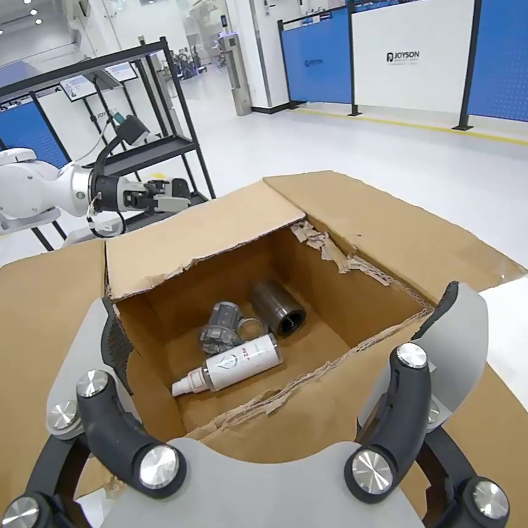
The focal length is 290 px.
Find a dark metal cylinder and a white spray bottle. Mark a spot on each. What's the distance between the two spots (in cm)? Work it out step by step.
Dark metal cylinder: pixel (278, 312), depth ≈ 37.4 cm
White spray bottle: pixel (235, 365), depth ≈ 33.9 cm
Difference across the image ≈ 7.4 cm
Depth difference = 37.4 - 33.9 = 3.5 cm
Straight-line distance = √(difference across the image² + depth difference²) = √(7.4² + 3.5²) = 8.2 cm
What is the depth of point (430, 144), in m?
2.48
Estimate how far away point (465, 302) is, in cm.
8.5
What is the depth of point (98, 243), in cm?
36.3
